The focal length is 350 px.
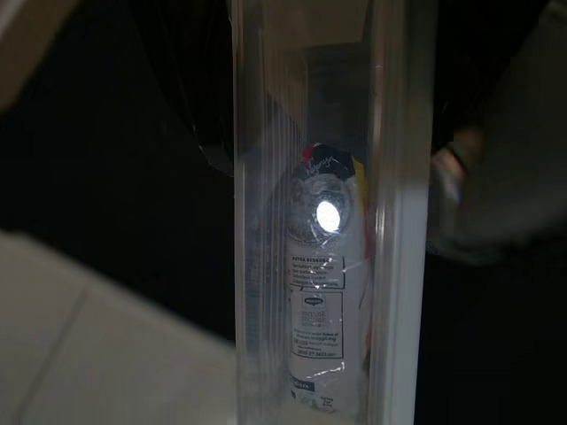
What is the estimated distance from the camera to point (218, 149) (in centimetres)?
8.9

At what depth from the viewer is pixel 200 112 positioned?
0.079 m

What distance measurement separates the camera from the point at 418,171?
0.272 ft

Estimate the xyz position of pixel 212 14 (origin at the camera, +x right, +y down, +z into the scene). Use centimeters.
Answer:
(-1.5, -4.3, 7.4)

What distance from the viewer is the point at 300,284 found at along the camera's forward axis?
11.5 centimetres

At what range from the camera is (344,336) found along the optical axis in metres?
0.112

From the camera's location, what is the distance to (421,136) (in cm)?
8.0

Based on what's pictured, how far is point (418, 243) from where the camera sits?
9.0 cm

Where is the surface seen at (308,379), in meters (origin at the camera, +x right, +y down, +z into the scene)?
(0.009, 0.056, 0.121)

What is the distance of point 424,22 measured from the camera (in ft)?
0.240

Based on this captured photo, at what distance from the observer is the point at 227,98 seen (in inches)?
3.36

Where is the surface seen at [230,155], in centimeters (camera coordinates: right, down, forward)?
(-1.4, -1.7, 9.4)
